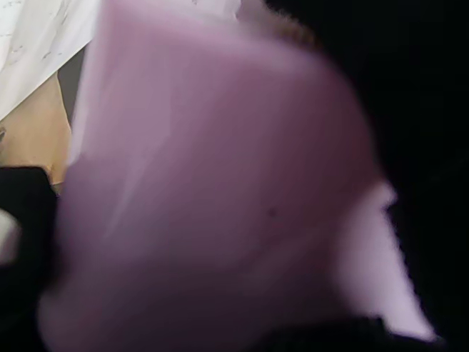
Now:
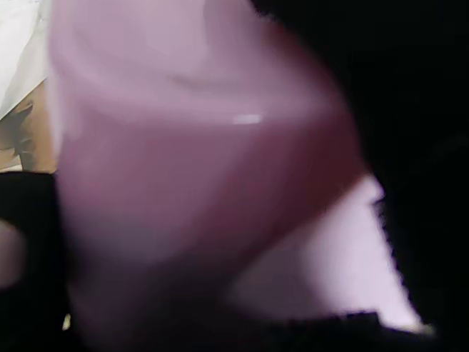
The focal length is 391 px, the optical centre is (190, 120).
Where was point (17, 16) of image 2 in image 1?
out of view
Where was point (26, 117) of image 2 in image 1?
out of view
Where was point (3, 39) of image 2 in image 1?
out of view
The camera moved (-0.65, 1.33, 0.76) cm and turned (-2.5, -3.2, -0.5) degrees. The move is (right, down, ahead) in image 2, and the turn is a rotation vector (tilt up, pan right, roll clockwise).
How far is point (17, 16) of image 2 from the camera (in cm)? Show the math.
In image 1: out of view, so can't triangulate
Depth ≈ 36.1 cm
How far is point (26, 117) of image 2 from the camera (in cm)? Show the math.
In image 1: out of view, so can't triangulate
Depth ≈ 61.5 cm
